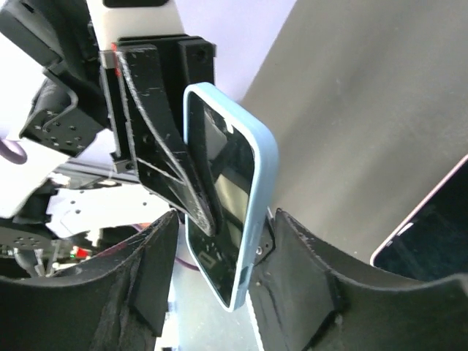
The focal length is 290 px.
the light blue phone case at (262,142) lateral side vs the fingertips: right
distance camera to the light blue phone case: 0.12 meters
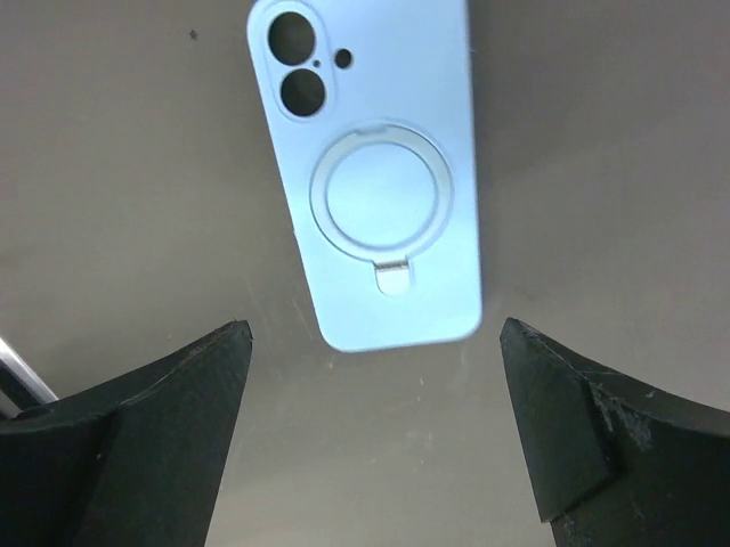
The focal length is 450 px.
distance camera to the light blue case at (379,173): 0.17 meters
